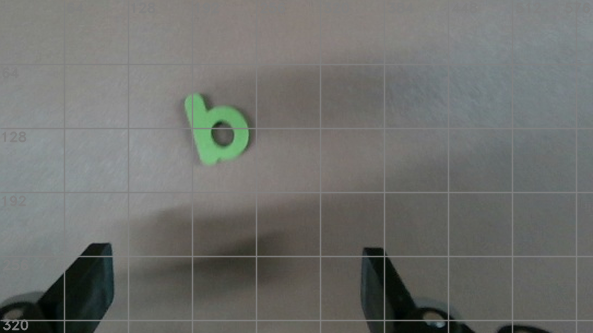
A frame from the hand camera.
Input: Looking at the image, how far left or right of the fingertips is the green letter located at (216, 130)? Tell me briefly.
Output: Something like 0.5 inches to the left.
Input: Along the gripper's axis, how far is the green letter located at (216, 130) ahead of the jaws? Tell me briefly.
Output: 1.6 inches or so.
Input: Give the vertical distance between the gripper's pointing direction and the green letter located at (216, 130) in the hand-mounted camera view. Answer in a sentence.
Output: The green letter located at (216, 130) is 1.9 inches up.
